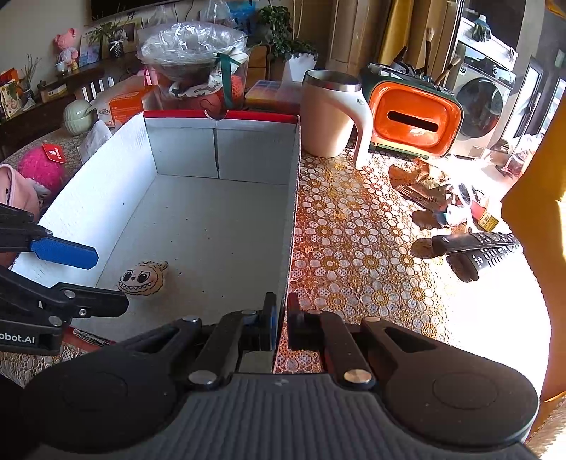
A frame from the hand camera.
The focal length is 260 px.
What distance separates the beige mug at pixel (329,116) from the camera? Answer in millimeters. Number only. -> 360
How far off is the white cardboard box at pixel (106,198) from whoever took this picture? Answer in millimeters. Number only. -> 242
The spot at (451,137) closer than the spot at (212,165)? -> no
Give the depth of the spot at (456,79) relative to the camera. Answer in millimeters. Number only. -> 1125
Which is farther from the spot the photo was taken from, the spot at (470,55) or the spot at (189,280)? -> spot at (470,55)
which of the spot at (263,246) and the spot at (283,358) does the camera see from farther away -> spot at (263,246)
